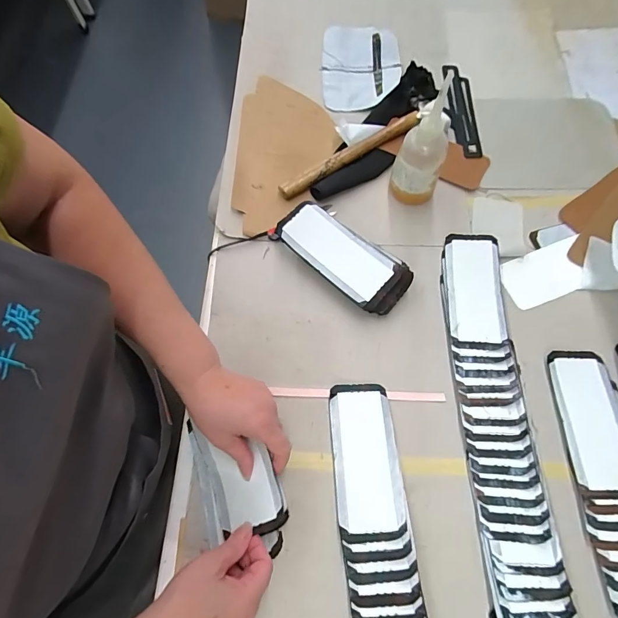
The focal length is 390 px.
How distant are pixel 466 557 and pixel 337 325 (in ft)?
0.951

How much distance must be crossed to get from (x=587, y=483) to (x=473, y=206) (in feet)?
1.242

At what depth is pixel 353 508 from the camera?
1.341 feet

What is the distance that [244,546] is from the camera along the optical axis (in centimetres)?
37.3

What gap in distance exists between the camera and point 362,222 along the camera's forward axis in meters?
0.574

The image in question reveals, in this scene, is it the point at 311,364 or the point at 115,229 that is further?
the point at 311,364

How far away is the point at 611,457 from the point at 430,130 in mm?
437

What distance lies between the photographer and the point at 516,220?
1.862 feet

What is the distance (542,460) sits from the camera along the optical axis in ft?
1.451

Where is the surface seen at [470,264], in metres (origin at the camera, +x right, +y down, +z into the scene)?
(0.219, -0.059, 0.527)

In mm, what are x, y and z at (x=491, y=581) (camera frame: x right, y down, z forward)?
(184, 275, 385)

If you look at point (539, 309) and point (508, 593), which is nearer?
point (508, 593)

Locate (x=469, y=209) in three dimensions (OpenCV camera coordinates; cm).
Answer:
(23.4, -14.4, 57.3)

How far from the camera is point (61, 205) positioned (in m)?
0.320

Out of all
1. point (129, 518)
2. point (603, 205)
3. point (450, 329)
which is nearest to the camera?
point (129, 518)

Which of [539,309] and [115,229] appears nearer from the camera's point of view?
[115,229]

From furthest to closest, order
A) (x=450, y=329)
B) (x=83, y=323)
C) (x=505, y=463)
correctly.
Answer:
1. (x=450, y=329)
2. (x=505, y=463)
3. (x=83, y=323)

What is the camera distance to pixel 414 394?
18.55 inches

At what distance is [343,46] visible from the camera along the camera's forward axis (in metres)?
0.687

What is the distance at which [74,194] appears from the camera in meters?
0.330

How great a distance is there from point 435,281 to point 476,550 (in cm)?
31.5

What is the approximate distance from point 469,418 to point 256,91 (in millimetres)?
586

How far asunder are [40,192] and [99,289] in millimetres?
123
